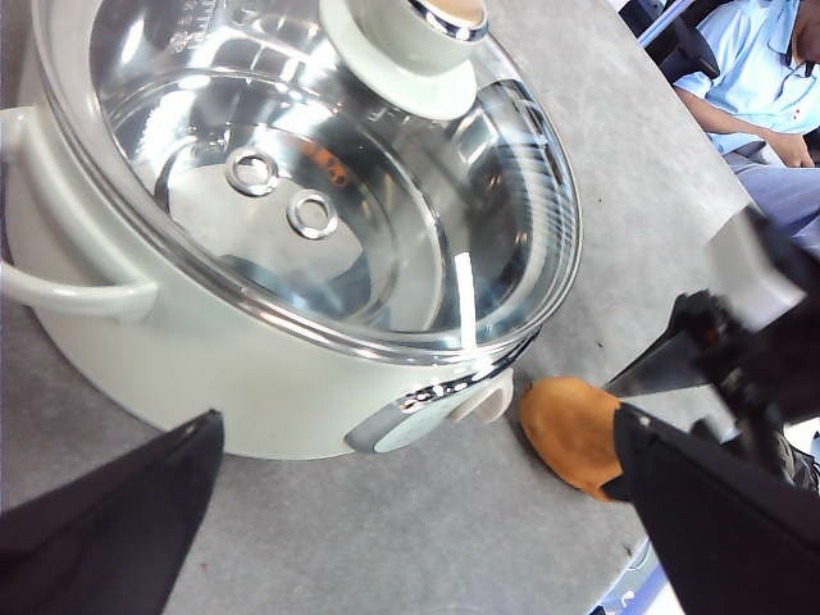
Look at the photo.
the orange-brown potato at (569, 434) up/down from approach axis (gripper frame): Down: 5 inches.
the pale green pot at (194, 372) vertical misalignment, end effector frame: Down: 1 inch.
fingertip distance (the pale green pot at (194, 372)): 5 inches.
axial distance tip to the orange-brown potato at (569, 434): 8 inches.
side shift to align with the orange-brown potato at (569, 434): Right: 4 inches.
